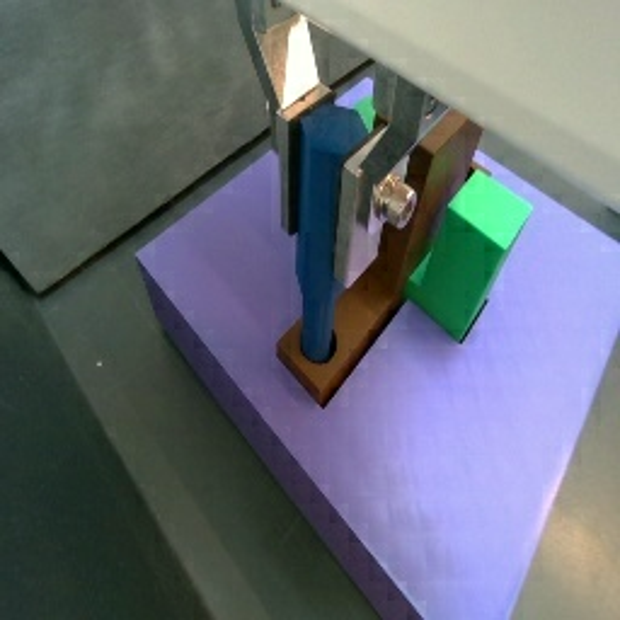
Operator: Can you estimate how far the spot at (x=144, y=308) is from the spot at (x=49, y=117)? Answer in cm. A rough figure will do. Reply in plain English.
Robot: Going straight from the spot at (x=49, y=117) to the spot at (x=144, y=308) covers 12cm.
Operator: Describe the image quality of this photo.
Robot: low resolution and slightly soft
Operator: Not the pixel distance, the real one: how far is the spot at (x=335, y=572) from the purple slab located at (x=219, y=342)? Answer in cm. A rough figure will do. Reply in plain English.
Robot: The segment joining the spot at (x=335, y=572) and the purple slab located at (x=219, y=342) has a length of 11cm.
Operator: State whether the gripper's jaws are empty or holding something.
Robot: holding a blue peg
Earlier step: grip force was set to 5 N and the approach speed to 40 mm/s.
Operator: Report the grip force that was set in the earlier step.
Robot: 5 N
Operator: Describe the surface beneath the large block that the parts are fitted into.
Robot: a dark grey, flat surface
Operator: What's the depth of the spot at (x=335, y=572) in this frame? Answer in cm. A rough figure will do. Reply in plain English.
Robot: The camera is separated from the spot at (x=335, y=572) by 20cm.
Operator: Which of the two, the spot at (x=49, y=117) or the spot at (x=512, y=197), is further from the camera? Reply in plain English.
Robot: From the camera's viewpoint, the farther of the spot at (x=49, y=117) and the spot at (x=512, y=197) is the spot at (x=49, y=117).
